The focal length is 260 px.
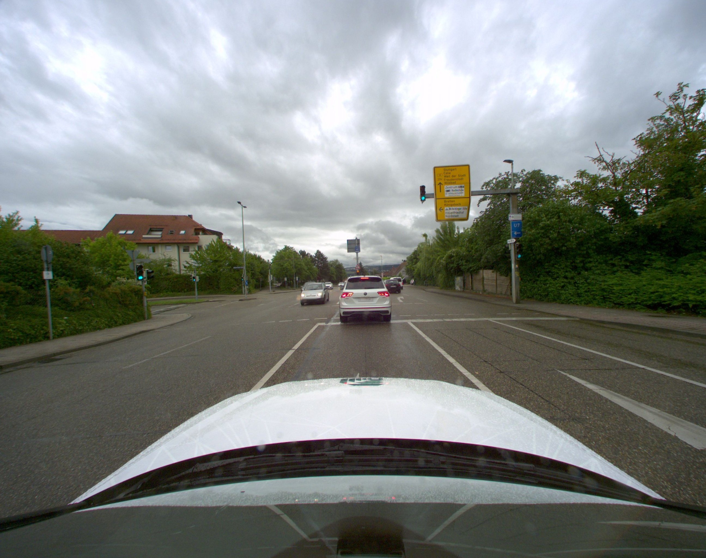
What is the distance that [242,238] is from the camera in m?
28.8

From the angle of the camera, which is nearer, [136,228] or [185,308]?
[185,308]

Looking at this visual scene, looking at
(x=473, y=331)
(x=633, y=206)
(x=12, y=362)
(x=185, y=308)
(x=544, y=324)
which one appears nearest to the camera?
(x=12, y=362)

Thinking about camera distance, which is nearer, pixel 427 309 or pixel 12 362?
pixel 12 362

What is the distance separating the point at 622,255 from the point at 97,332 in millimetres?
22072

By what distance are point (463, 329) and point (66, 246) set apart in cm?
1621

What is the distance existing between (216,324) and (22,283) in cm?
685

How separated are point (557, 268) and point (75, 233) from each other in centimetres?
6635

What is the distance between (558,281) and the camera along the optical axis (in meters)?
13.3

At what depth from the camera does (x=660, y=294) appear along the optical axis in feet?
32.1

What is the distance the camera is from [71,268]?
1101 cm

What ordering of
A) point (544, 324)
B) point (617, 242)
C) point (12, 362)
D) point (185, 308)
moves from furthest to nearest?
point (185, 308) → point (617, 242) → point (544, 324) → point (12, 362)

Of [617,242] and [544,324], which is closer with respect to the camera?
[544,324]

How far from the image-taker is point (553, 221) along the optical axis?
1216 cm

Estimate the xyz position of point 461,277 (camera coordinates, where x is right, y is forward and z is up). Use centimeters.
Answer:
(989, 2519, -2)

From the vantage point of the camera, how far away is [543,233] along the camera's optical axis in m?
12.6

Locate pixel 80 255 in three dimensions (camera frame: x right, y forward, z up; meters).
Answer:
(-12.05, 11.46, 0.93)

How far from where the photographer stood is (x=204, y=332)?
895 cm

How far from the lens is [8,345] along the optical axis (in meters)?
4.23

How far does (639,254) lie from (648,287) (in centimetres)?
267

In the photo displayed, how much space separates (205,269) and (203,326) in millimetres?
32791

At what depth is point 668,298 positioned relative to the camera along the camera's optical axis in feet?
31.4

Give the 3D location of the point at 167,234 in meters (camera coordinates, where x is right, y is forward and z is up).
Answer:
(-32.45, 45.04, 7.14)
